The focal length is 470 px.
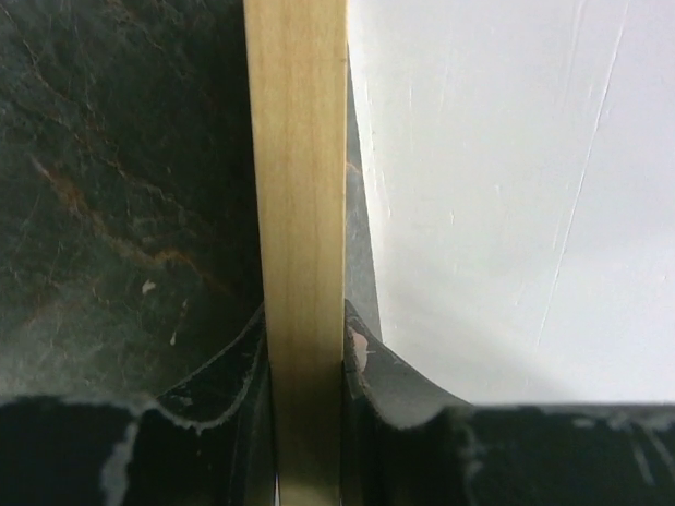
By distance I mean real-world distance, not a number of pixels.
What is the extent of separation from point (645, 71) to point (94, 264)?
462 millimetres

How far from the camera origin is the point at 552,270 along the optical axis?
0.608 m

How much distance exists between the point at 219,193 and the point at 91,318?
0.123 metres

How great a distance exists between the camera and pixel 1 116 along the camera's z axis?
18.3 cm

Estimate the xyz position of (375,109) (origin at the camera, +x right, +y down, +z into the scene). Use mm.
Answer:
(42, -163, 538)

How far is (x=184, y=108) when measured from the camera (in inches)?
10.95

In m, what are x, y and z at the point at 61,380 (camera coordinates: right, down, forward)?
(-0.140, 0.064, 0.230)

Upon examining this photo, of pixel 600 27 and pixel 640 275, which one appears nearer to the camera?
pixel 600 27

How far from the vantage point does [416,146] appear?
0.554 meters

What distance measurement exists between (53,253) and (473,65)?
410mm

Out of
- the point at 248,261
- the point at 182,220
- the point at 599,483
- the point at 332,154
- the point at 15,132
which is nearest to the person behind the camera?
the point at 599,483

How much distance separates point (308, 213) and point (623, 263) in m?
0.585

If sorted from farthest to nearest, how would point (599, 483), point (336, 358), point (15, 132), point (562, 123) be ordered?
point (562, 123) → point (15, 132) → point (336, 358) → point (599, 483)

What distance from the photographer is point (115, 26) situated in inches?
8.88

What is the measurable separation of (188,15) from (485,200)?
0.408 metres

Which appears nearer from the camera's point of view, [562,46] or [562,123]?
[562,46]

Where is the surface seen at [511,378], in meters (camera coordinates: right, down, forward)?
(0.287, 0.209, 0.794)

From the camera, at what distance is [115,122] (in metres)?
0.233

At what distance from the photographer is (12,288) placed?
0.198 meters

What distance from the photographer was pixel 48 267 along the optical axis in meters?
0.213

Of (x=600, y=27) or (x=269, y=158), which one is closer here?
(x=269, y=158)

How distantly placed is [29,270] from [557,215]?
1.716 ft

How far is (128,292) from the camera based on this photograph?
0.856ft
